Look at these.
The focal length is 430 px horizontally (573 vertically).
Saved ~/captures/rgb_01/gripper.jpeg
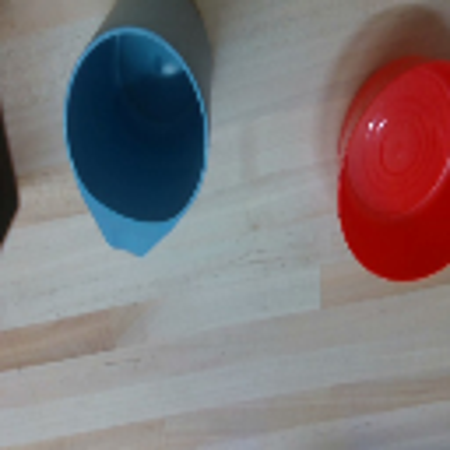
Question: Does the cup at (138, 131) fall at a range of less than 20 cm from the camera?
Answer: No.

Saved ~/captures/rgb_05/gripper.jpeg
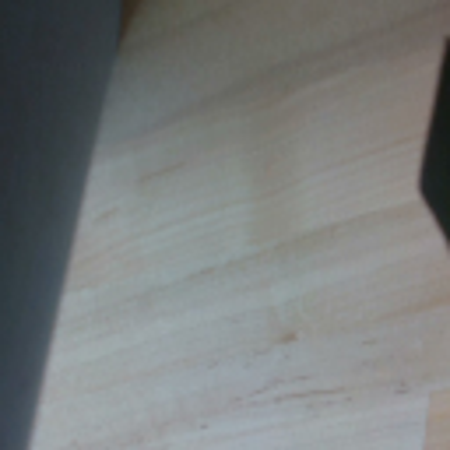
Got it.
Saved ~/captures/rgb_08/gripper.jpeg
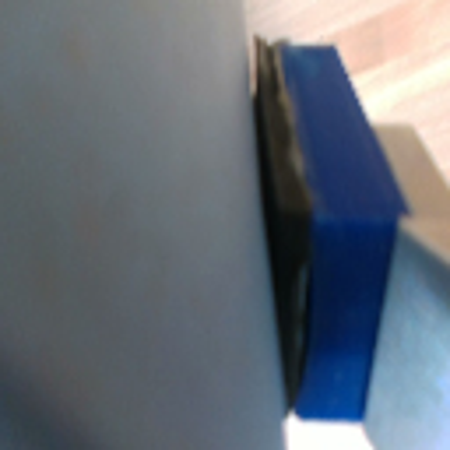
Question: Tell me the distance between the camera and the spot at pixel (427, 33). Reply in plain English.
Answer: Relative to the camera, the spot at pixel (427, 33) sits at a depth of 38.8 cm.

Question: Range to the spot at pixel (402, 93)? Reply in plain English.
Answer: The camera is separated from the spot at pixel (402, 93) by 41.2 cm.

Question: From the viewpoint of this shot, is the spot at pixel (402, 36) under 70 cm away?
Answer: Yes.

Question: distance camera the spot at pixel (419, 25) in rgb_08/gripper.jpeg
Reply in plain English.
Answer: The scene depth at the spot at pixel (419, 25) in rgb_08/gripper.jpeg is 38.6 cm.

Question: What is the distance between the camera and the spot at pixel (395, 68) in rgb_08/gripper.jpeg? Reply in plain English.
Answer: The spot at pixel (395, 68) in rgb_08/gripper.jpeg sits 40.3 cm from the camera.

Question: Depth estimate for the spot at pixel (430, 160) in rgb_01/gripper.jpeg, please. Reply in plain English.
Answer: In camera coordinates, the spot at pixel (430, 160) in rgb_01/gripper.jpeg has a depth of 34.4 cm.

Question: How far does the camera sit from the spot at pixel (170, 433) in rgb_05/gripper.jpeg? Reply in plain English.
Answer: The camera sees the spot at pixel (170, 433) in rgb_05/gripper.jpeg at a depth of 16.8 cm.

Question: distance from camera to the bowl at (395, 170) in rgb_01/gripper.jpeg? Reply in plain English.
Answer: The camera is separated from the bowl at (395, 170) in rgb_01/gripper.jpeg by 34.5 cm.

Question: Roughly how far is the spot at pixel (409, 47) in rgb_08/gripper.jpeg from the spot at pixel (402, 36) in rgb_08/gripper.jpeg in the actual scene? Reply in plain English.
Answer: The spot at pixel (402, 36) in rgb_08/gripper.jpeg lies at a distance from the spot at pixel (409, 47) in rgb_08/gripper.jpeg of about 1.0 cm.

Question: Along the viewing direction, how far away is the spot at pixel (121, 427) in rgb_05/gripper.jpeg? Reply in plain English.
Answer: The spot at pixel (121, 427) in rgb_05/gripper.jpeg is at a depth of 16.5 cm.

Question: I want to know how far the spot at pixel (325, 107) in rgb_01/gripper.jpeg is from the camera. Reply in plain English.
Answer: The spot at pixel (325, 107) in rgb_01/gripper.jpeg has a depth from the camera of 32.5 cm.

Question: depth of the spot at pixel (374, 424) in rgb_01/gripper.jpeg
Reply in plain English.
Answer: Relative to the camera, the spot at pixel (374, 424) in rgb_01/gripper.jpeg sits at a depth of 43.9 cm.

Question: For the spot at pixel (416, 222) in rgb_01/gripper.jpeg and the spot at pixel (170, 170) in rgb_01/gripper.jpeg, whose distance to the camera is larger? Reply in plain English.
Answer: Checking the spot at pixel (416, 222) in rgb_01/gripper.jpeg against the spot at pixel (170, 170) in rgb_01/gripper.jpeg, the farther from the camera turns out to be the spot at pixel (416, 222) in rgb_01/gripper.jpeg.

